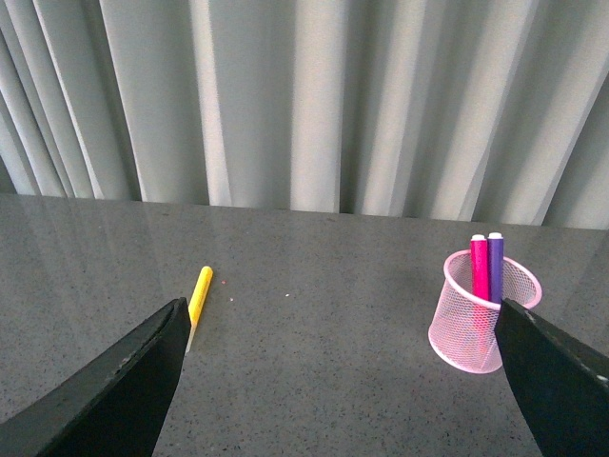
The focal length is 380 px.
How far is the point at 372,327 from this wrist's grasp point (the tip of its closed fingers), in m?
0.358

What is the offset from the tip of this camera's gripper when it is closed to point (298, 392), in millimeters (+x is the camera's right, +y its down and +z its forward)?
(-15, 131, 261)

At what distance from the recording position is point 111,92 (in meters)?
0.608

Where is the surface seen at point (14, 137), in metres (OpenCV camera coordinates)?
(-0.492, -0.163, 0.639)

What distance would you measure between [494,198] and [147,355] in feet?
2.351

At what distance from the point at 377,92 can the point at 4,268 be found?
1.923ft

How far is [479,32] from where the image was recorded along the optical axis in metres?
0.521

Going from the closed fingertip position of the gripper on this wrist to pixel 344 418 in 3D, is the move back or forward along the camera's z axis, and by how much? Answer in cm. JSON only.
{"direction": "forward", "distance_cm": 24.1}

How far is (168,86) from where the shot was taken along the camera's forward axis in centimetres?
59.0

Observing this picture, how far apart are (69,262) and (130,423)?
0.541 m

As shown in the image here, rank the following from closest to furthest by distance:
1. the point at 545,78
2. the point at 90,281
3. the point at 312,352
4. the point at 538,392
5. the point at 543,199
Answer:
1. the point at 538,392
2. the point at 312,352
3. the point at 90,281
4. the point at 545,78
5. the point at 543,199

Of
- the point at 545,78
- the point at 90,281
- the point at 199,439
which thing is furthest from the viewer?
the point at 545,78

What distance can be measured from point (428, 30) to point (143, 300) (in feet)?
1.688

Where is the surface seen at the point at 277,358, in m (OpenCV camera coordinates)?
(-0.028, 0.130, 0.397)

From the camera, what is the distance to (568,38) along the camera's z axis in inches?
20.56

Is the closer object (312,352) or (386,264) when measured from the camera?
(312,352)

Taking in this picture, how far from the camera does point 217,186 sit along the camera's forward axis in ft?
2.174

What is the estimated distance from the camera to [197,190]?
28.25 inches

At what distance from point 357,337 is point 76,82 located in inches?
21.43

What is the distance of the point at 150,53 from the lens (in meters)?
0.551

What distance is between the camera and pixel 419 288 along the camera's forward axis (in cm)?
50.3

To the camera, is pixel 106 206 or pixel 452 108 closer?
pixel 452 108

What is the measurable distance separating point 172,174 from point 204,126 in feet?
0.399

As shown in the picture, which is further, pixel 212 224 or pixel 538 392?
pixel 212 224

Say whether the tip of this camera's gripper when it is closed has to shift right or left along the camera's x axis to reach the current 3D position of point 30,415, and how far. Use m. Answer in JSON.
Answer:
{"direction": "left", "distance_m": 0.053}

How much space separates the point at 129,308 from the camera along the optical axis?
0.451 metres

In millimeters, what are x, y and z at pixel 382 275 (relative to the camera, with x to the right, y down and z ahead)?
(108, 58, 527)
